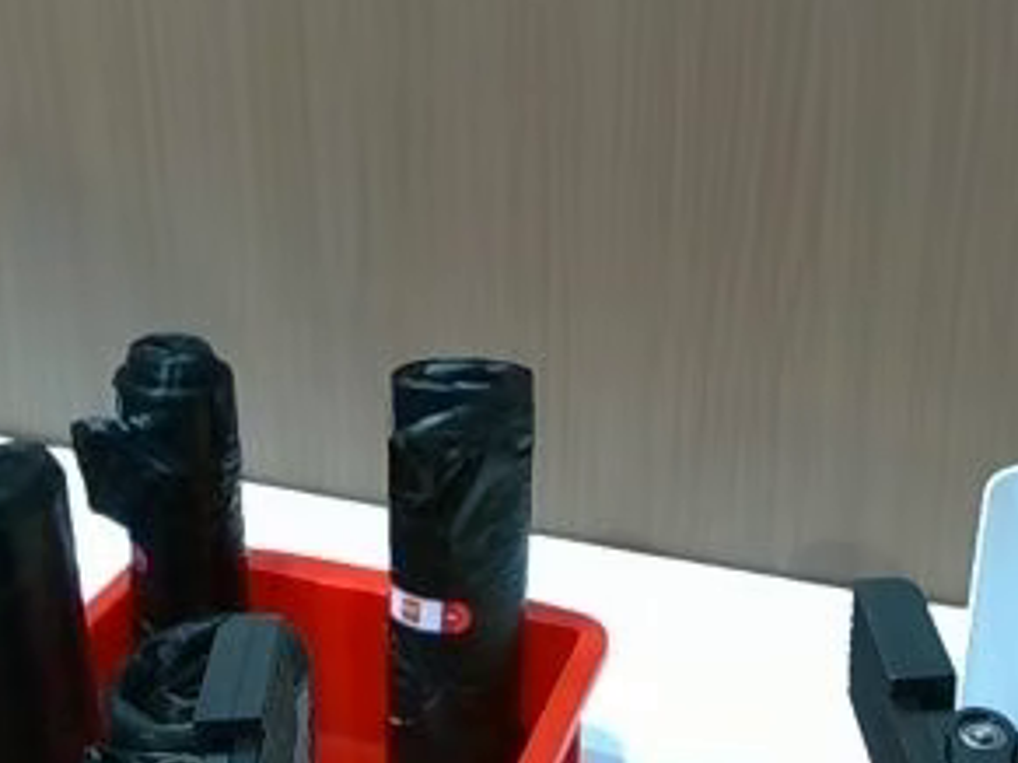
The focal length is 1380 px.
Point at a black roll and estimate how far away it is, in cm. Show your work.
Location: (463, 418)
Opposite edges: (393, 606), (519, 611)
Span in pixels = sqrt((519 - 393)^2 + (611 - 606)^2) = 126 px
Real span: about 4.0 cm
Depth = focal length * real span / span in pixels = 1380 * 4.0 / 126 = 43.8 cm
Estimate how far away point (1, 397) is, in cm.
72.7
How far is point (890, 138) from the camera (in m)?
0.547
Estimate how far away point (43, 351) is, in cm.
71.0
